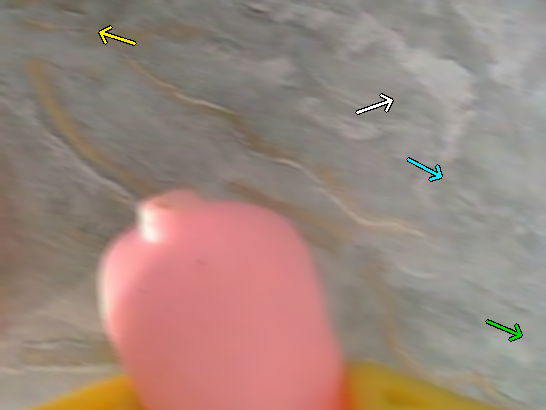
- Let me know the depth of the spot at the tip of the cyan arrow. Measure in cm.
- approx. 11.7 centimetres
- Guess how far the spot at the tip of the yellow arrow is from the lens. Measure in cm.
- approx. 11.2 centimetres
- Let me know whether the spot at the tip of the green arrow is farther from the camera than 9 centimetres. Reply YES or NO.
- YES
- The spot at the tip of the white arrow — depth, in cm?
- approx. 11.5 centimetres
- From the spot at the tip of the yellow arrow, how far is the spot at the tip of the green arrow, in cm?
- approx. 8.8 centimetres
